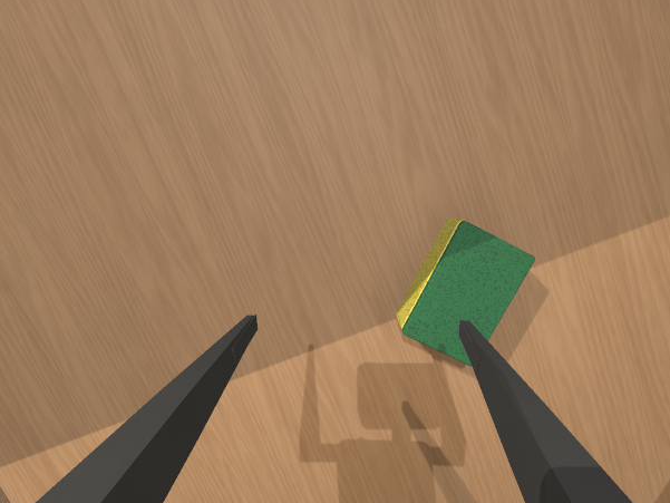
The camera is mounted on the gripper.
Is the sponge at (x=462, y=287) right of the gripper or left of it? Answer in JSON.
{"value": "right"}
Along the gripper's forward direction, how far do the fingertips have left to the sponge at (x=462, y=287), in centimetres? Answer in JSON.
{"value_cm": 8.1}
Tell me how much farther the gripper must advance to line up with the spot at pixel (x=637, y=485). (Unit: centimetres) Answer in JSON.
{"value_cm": 10.2}
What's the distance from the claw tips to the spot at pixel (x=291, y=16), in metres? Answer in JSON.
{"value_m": 0.222}
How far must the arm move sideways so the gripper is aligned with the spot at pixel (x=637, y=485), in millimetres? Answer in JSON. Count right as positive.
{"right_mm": 251}
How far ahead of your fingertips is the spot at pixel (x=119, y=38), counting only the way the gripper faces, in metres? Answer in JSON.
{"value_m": 0.126}
